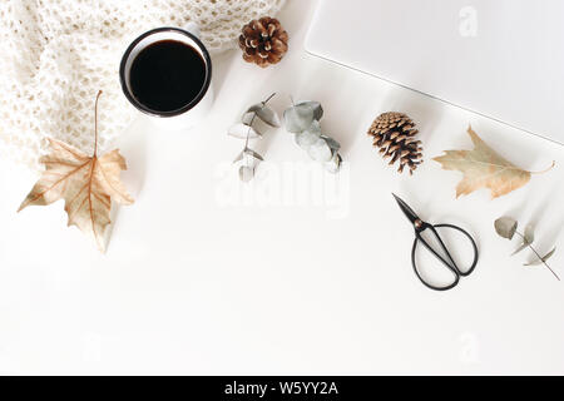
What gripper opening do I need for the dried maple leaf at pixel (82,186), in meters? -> Approx. 0.118 meters.
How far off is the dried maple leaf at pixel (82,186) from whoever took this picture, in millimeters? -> Approx. 768 millimeters.
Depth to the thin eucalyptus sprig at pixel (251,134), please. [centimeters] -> Approx. 77.5 centimeters.
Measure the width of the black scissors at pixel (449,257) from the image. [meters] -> Approx. 0.062 meters.
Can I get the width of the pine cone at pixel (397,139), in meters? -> Approx. 0.041 meters.
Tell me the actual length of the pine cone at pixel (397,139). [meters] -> Approx. 0.063 meters.
